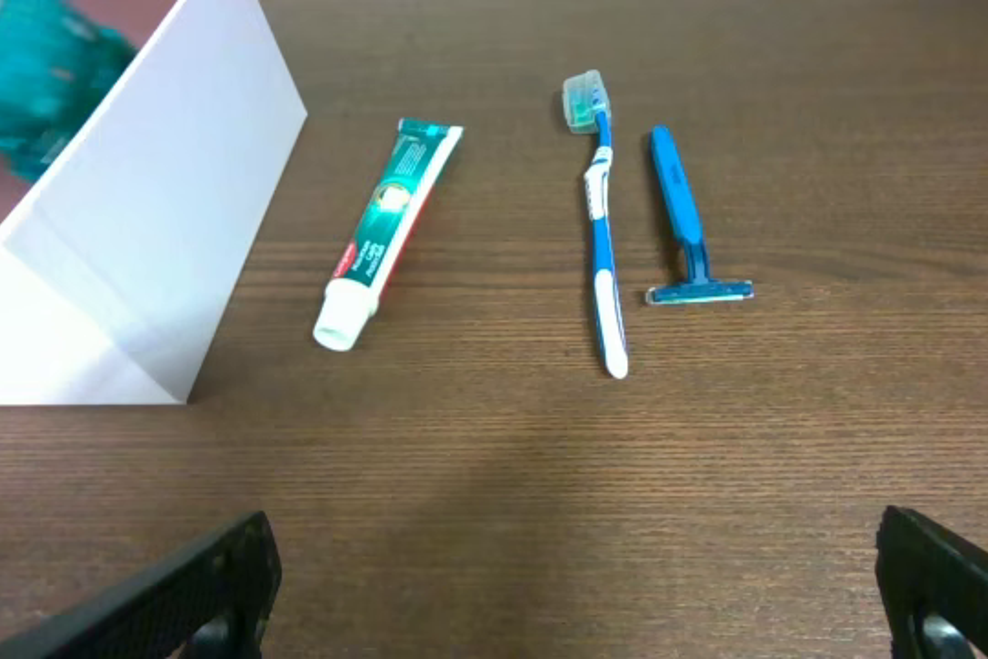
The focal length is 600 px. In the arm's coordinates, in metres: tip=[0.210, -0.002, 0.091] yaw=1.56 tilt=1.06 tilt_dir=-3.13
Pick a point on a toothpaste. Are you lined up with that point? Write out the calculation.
Toothpaste: at (427, 140)
Where the gripper would land if lowered straight down: (574, 649)
Error right in the picture ≈ -0.077 m
Error up in the picture ≈ 0.233 m
Picture right, in the arm's axes = (cos(yaw), sin(yaw)) = (cos(1.56), sin(1.56)) = (0.011, 1.000)
Picture up, in the arm's axes = (-sin(yaw), cos(yaw)) = (-1.000, 0.011)
Move = error right * picture right + error up * picture up = -0.077 * (0.011, 1.000) + 0.233 * (-1.000, 0.011) = (-0.234, -0.074) m
Goal = tip + move = (0.210, -0.002) + (-0.234, -0.074) = (-0.024, -0.076) m
Length of the move = sqrt((-0.234)^2 + (-0.074)^2) = 0.245 m
Lined up (within 0.02 m)? 0.245 >= 0.02, so no
